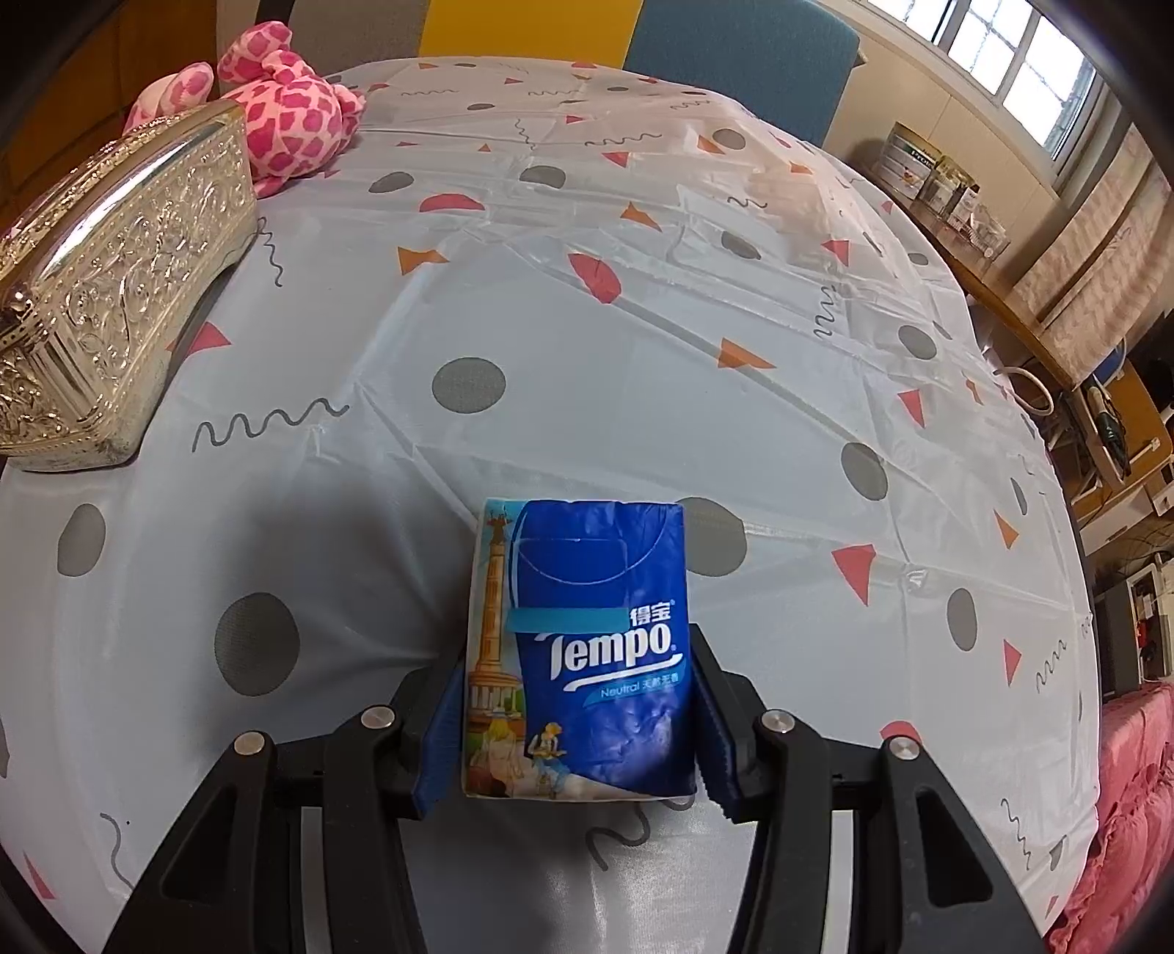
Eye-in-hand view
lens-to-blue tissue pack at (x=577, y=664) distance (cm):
9
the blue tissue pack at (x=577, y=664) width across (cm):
5
